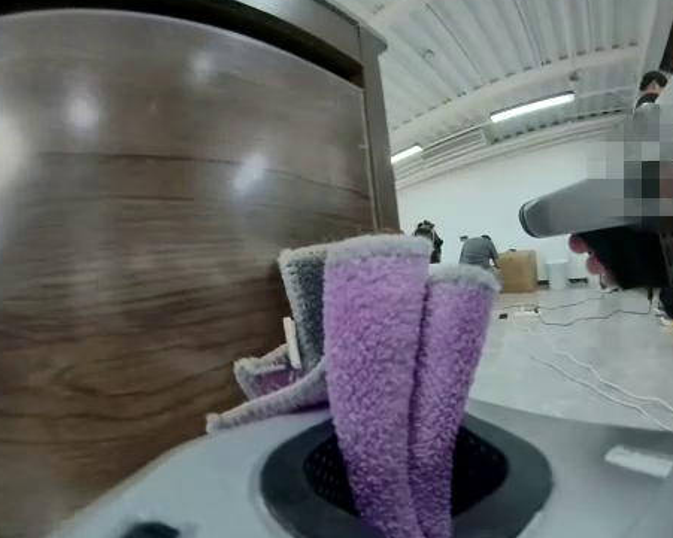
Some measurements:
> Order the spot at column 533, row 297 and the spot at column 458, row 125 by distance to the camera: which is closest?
spot at column 533, row 297
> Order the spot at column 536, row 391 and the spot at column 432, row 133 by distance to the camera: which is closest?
spot at column 536, row 391
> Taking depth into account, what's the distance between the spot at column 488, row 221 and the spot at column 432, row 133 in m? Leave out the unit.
1.99
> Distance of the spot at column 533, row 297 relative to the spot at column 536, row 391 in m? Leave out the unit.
2.32
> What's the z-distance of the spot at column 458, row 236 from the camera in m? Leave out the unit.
4.18
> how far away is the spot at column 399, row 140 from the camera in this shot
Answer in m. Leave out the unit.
3.63
